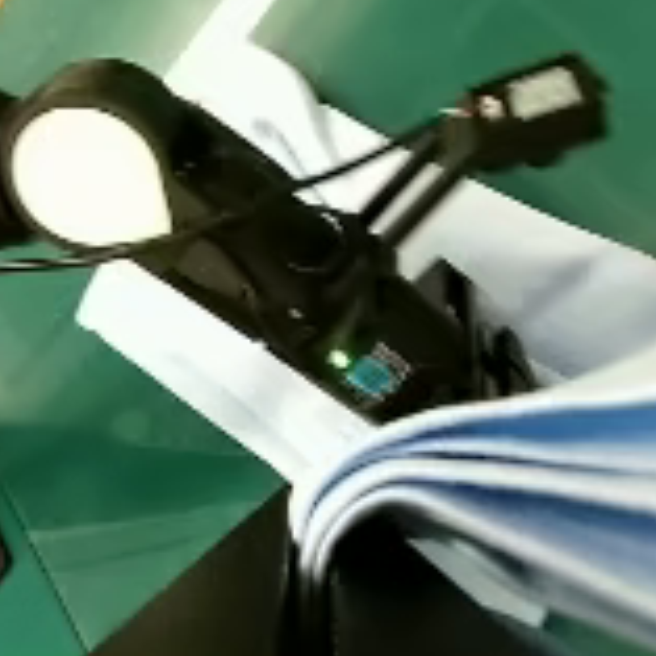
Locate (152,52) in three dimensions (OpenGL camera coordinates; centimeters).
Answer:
(-11.4, 18.0, -62.6)

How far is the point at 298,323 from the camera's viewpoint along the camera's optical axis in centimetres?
34.2

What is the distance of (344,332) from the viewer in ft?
1.12

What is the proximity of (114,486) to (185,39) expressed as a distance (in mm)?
285

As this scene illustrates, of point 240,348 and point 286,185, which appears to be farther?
point 240,348

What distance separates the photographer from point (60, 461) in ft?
1.96

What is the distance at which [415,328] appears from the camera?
34.9 cm

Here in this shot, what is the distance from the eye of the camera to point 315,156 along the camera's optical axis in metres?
0.53

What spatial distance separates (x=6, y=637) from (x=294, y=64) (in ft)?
1.30

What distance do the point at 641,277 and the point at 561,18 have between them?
13.7 cm

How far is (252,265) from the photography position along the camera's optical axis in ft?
1.10

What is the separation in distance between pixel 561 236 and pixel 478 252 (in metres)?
0.04

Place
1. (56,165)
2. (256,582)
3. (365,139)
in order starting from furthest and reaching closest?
(365,139)
(56,165)
(256,582)

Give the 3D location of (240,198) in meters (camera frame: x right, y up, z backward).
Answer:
(-0.030, 0.045, -0.332)

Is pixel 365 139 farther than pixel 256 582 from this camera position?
Yes

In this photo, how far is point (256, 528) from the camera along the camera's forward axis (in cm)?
14.4

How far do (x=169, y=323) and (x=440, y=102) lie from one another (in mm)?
201

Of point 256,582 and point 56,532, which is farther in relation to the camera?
point 56,532

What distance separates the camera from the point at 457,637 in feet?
0.37

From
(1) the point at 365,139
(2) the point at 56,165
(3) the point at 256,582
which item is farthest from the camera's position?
(1) the point at 365,139

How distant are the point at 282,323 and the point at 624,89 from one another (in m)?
0.21

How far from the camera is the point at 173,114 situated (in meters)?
0.33

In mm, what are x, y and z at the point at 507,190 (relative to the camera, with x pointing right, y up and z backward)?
(86, 66, -473)
